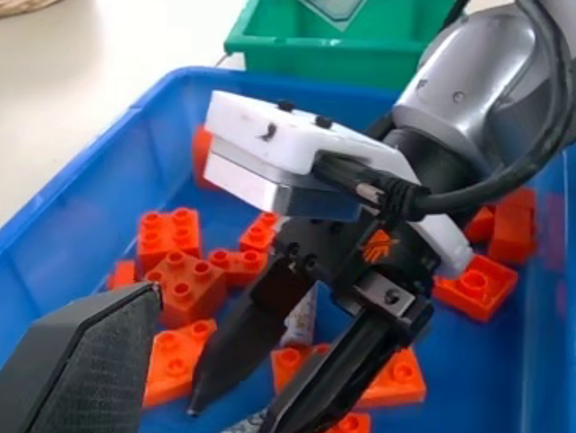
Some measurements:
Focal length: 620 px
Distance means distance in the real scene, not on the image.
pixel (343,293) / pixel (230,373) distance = 6 centimetres
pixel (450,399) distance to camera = 24 centimetres
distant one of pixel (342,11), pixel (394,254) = Pixel (342,11)
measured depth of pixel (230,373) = 24 centimetres
